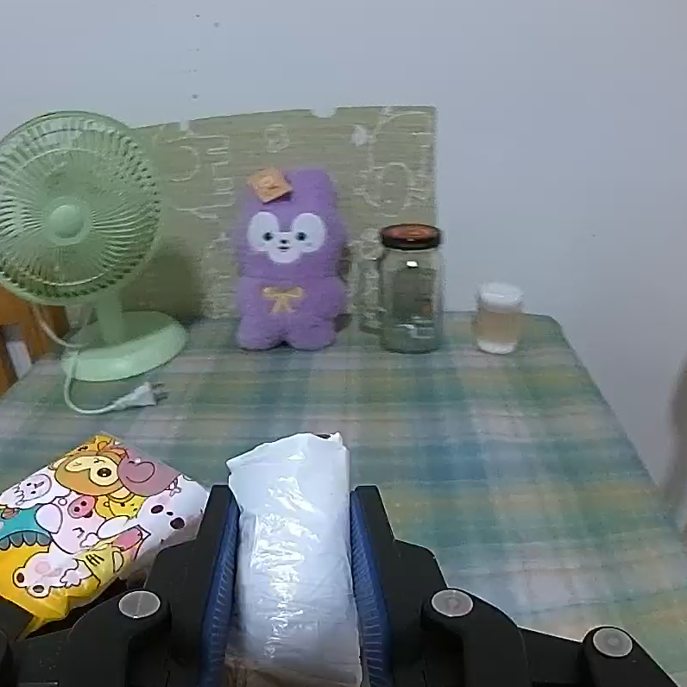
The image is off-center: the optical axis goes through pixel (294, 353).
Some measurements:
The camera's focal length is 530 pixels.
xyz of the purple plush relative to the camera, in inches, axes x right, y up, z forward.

(-0.1, 5.7, 24.1)

